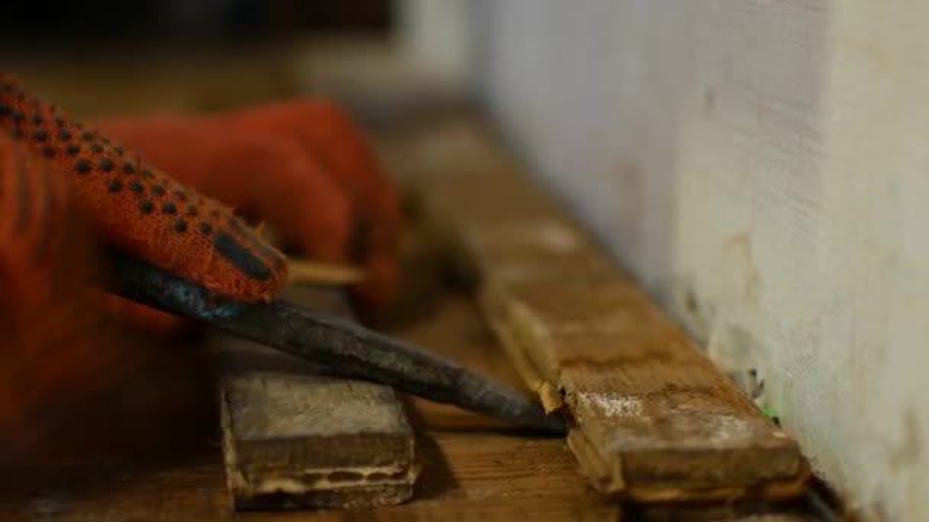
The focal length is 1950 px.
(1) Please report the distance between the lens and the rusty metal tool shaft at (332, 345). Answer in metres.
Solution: Depth: 0.652 m.
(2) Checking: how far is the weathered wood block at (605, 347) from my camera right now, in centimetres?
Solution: Roughly 69.6 cm.
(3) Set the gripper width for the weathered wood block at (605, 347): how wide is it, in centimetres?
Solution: About 5.2 cm, judging by the image.
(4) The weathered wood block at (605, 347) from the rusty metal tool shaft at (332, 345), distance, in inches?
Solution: It comes to 4.1 in.
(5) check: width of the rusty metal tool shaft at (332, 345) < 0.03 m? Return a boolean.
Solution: true
